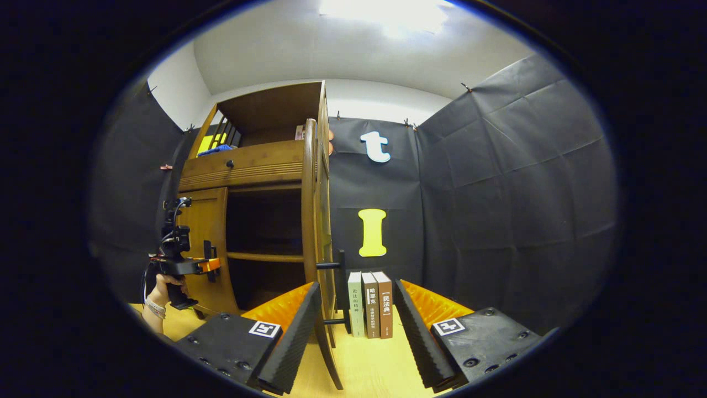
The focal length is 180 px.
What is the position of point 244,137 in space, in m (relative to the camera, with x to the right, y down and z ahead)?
(-0.693, -0.466, 0.887)

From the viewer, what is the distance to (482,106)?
57.0cm

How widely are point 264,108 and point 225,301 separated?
966mm

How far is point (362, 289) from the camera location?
0.487 meters

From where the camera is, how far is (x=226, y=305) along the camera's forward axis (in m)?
0.358

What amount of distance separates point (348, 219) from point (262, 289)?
64.6cm

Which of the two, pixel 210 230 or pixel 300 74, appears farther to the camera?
pixel 300 74

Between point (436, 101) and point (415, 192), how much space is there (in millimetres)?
1582

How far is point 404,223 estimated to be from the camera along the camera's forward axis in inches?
40.49

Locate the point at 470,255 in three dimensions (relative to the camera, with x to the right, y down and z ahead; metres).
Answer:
(0.542, 0.274, 0.665)

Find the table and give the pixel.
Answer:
(375, 365)

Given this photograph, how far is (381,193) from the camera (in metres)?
1.056

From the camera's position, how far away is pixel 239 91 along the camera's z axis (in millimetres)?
1363

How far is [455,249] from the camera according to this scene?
2.512 ft

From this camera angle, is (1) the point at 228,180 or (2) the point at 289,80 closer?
(1) the point at 228,180

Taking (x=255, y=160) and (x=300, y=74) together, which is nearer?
(x=255, y=160)

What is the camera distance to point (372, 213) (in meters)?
1.026

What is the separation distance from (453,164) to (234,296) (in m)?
1.147
